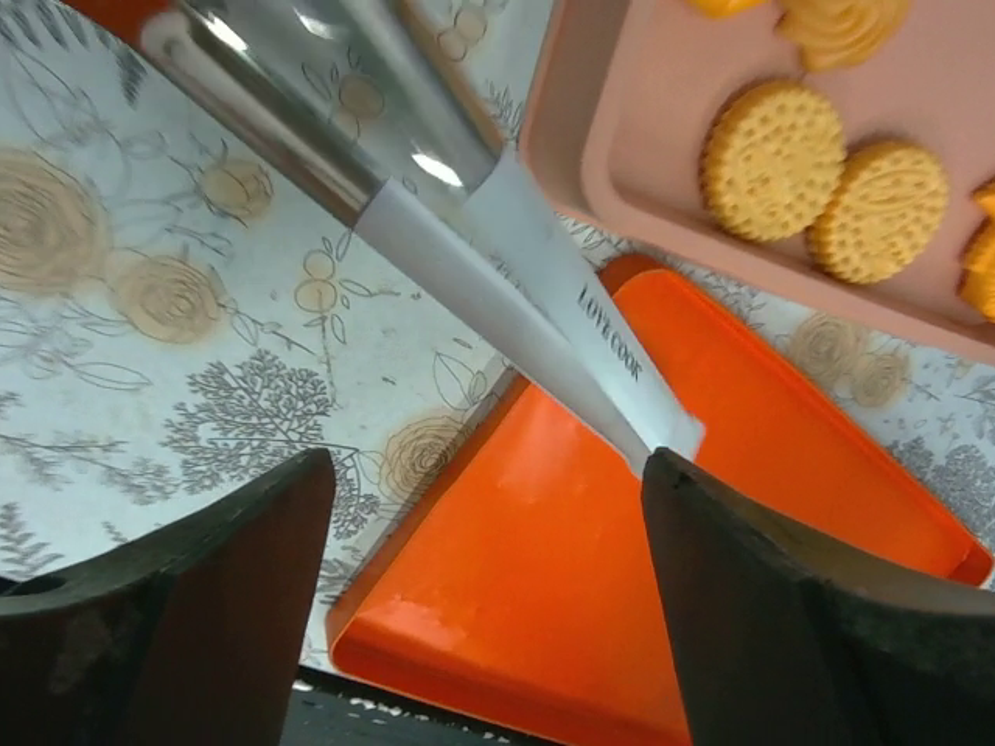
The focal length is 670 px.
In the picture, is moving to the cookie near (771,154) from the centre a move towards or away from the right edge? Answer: towards
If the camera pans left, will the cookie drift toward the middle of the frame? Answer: no
